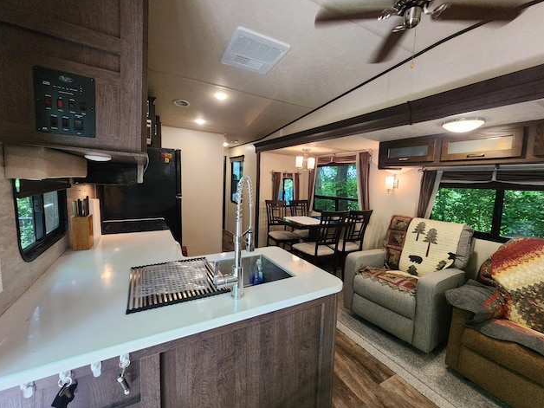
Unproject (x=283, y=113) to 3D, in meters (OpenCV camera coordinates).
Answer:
(0.16, -1.27, 3.24)

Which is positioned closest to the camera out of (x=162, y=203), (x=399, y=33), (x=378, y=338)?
(x=399, y=33)

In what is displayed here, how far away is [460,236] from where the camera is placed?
2347mm

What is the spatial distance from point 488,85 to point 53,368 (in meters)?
2.50

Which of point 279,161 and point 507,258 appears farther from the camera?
point 279,161

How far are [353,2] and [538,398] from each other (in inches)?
105

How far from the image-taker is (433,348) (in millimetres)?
2049

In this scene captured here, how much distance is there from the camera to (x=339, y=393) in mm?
1654

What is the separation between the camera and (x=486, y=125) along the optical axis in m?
1.93

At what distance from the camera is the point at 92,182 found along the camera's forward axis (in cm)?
170

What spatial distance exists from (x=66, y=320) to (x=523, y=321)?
273cm

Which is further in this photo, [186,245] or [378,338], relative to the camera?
[186,245]

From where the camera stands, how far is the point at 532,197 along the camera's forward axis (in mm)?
2215

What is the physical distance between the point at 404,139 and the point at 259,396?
9.26 ft

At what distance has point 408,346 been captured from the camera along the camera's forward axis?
2.14 meters

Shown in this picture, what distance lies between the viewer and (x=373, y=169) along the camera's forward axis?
12.4ft

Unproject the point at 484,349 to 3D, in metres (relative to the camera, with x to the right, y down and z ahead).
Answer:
(1.50, 1.02, 1.63)

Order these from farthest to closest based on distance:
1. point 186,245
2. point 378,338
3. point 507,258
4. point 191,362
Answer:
point 186,245 > point 378,338 > point 507,258 > point 191,362

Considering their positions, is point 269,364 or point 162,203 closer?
point 269,364

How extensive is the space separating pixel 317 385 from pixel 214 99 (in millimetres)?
2820

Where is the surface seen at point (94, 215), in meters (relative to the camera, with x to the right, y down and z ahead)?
(-1.45, 0.09, 1.90)

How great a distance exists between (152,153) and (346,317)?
280 cm

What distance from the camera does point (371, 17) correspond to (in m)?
1.31
